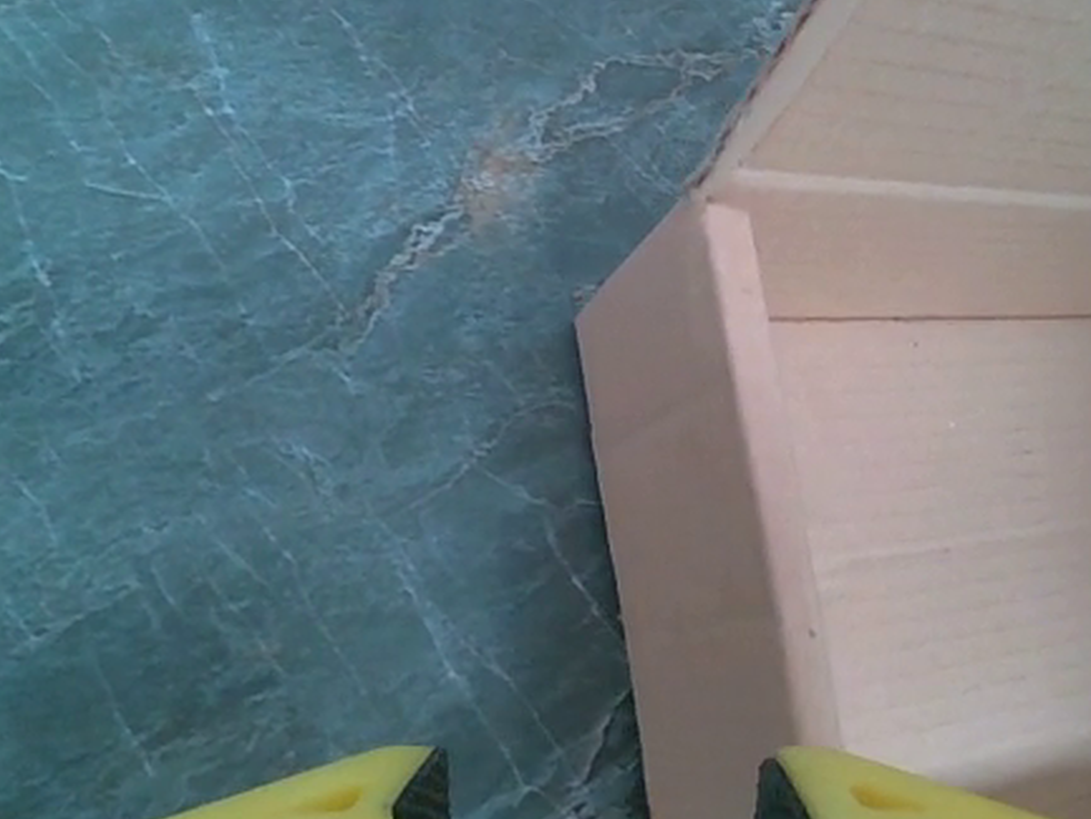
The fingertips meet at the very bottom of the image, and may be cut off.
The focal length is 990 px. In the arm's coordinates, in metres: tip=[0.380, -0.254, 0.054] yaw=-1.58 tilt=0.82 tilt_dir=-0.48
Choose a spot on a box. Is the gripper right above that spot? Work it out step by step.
Box: at (999, 366)
Where the gripper would land: (473, 765)
Offset right in the image ≈ 0.094 m
Offset up in the image ≈ 0.064 m
Image right, in the arm's axes = (cos(yaw), sin(yaw)) = (cos(-1.58), sin(-1.58)) = (-0.009, -1.000)
Image up, in the arm's axes = (-sin(yaw), cos(yaw)) = (1.000, -0.009)
Move = offset right × image right + offset up × image up = 0.094 × (-0.009, -1.000) + 0.064 × (1.000, -0.009) = (0.063, -0.095) m
Goal = tip + move = (0.380, -0.254) + (0.063, -0.095) = (0.443, -0.349) m
Length of the move = √(0.063² + (-0.095)²) = 0.114 m
Lined up (within 0.02 m)? 0.114 ≥ 0.02, so no
